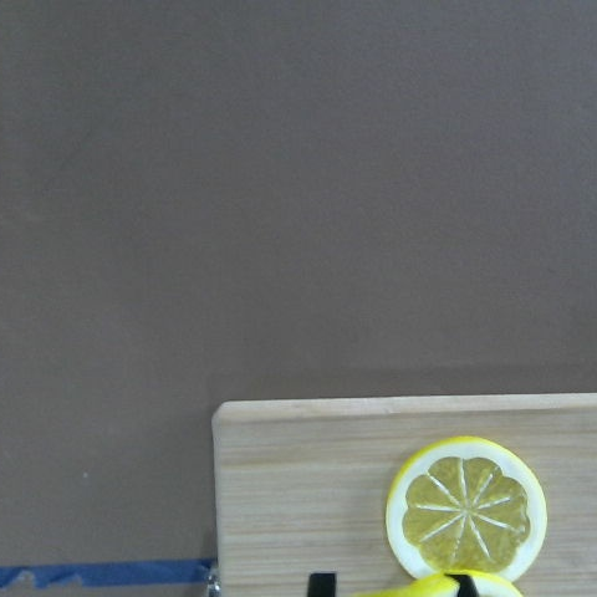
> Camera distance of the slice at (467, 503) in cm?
Roughly 20.8cm.
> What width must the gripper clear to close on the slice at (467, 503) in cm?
Around 5.7cm across.
